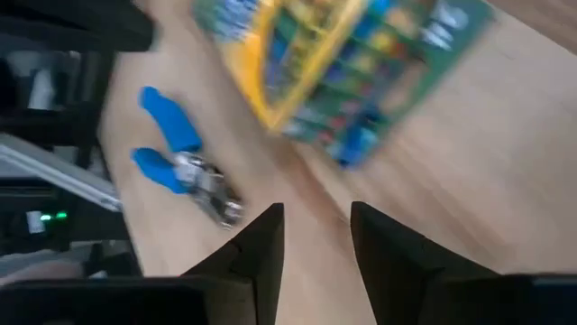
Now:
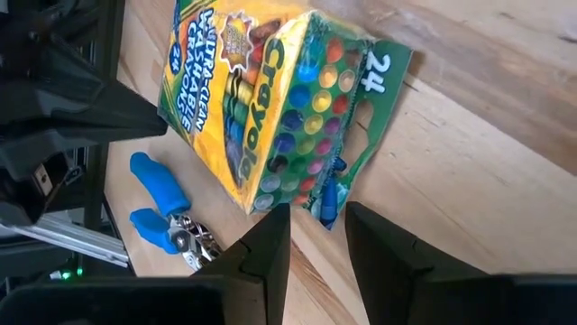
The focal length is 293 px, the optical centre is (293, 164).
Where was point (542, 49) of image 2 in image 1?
out of view
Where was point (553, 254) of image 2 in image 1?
out of view
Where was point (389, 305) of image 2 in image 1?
on the gripper
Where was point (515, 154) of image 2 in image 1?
out of view
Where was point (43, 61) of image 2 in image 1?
out of view
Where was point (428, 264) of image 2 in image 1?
on the gripper
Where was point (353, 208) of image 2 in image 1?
on the gripper
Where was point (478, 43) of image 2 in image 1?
out of view
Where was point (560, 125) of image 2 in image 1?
out of view
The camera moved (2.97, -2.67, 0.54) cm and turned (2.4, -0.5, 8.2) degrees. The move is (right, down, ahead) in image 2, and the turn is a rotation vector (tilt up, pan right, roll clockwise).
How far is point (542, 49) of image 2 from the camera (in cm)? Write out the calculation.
Match in image 1: out of view, so can't triangulate
Depth ≈ 7.8 cm
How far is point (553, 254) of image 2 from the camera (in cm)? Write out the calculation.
Match in image 1: out of view, so can't triangulate
Depth ≈ 8.0 cm
